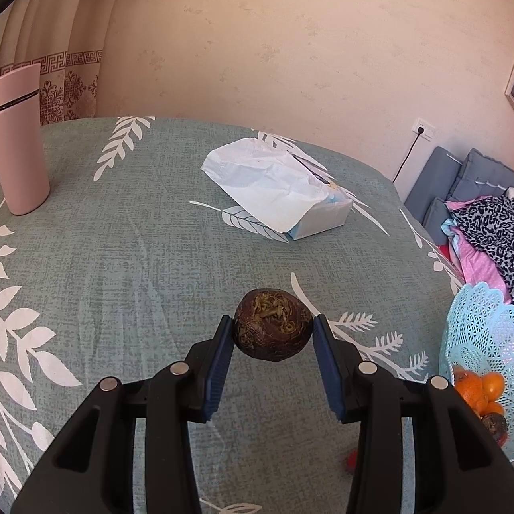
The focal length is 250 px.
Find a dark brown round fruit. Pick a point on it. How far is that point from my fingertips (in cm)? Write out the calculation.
Where the fingertips would meet: pixel (272, 323), depth ~ 13.1 cm
Dark brown round fruit: pixel (272, 329), depth ~ 11.0 cm
Forward = object depth - fingertip depth = 11.0 - 13.1 = -2.1 cm
Right of the fingertips ~ 0.0 cm
Down from the fingertips ~ -0.2 cm
Straight-line distance = sqrt(forward**2 + right**2 + down**2) = sqrt((-2.1)**2 + 0.0**2 + (-0.2)**2) = 2.1 cm
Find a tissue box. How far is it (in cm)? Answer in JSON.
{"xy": [288, 191], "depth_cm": 22.7}
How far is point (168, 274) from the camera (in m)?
0.182
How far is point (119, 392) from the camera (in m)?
0.060
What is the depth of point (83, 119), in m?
0.273
